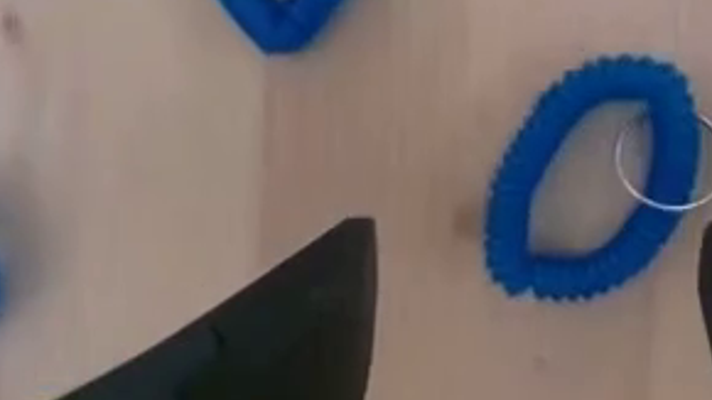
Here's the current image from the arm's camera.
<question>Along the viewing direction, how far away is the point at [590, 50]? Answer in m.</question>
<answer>0.178</answer>
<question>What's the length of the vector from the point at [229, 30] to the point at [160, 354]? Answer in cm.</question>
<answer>13.6</answer>
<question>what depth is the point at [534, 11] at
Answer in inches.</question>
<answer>7.0</answer>
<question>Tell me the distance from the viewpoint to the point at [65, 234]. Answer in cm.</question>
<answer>21.4</answer>
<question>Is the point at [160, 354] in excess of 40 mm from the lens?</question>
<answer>yes</answer>
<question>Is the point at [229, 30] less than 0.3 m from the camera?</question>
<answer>yes</answer>
